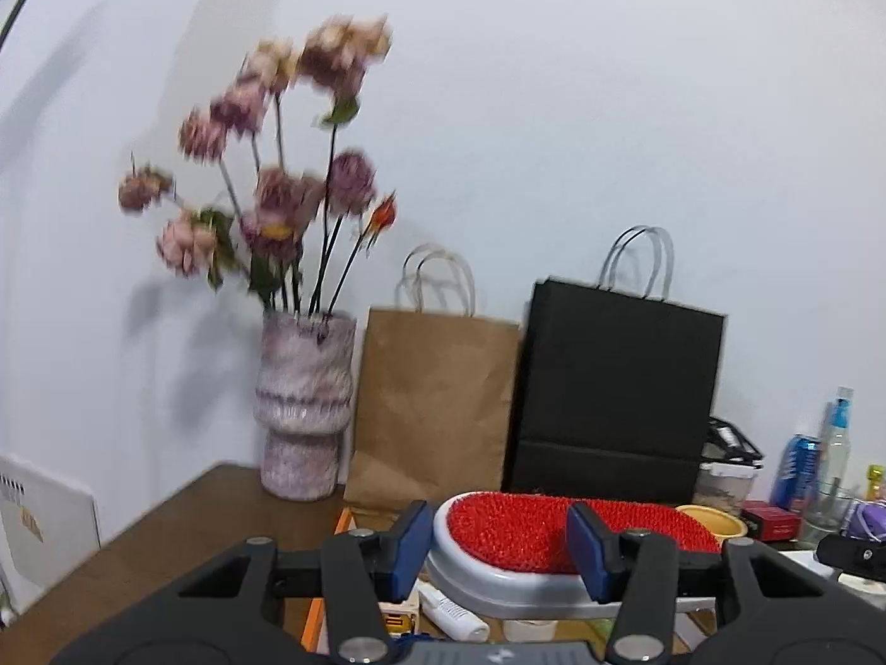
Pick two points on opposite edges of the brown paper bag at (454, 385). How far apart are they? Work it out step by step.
Actual size ≈ 20.5 cm
Endpoints: (360, 373), (512, 393)
Size in the image = √((512 − 360)² + (393 − 373)²) = 153 px
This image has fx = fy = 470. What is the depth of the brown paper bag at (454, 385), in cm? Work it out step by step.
Distance from the camera = focal length × actual size ÷ size in the image = 470 × 20.5 ÷ 153 = 63.0 cm
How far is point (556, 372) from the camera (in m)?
0.564
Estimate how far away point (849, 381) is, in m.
0.719
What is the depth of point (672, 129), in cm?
62.4
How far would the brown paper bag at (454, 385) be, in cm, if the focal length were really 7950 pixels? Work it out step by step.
Distance from the camera = focal length × actual size ÷ size in the image = 7950 × 20.5 ÷ 153 = 1065.2 cm
